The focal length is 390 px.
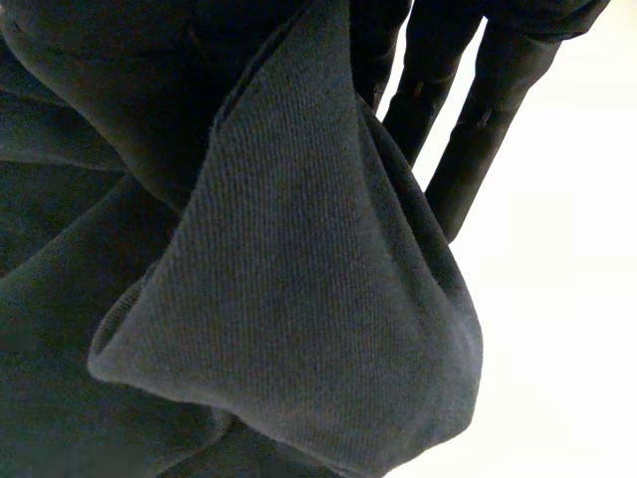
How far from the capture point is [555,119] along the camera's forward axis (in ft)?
2.19

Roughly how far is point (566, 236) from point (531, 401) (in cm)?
25.6

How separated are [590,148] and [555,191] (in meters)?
0.12

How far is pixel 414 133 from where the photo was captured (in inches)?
5.28

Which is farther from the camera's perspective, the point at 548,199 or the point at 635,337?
the point at 548,199

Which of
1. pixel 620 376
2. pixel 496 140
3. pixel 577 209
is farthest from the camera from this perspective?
pixel 577 209

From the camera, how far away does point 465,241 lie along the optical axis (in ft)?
1.83

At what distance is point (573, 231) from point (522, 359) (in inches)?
9.04

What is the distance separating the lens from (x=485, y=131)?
0.386 ft

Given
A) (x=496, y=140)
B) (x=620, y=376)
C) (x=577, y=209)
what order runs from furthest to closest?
1. (x=577, y=209)
2. (x=620, y=376)
3. (x=496, y=140)

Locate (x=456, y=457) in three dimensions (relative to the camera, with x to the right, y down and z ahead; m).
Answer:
(0.156, 0.244, 0.428)

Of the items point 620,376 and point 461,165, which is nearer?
point 461,165

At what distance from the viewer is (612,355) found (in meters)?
0.50

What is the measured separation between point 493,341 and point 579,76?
0.54m

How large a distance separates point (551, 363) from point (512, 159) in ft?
1.06

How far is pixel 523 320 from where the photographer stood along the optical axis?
511mm

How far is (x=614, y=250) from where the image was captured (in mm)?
577

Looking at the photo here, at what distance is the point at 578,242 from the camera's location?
57.7 centimetres

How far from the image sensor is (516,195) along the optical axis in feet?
1.99

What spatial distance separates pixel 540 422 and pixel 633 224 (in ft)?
1.18

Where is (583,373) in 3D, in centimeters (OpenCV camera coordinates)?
(33.6, 17.3, 48.6)

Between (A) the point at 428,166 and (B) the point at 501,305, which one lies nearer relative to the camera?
(B) the point at 501,305

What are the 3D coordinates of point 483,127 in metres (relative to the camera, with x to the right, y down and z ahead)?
(0.051, -0.032, 0.118)
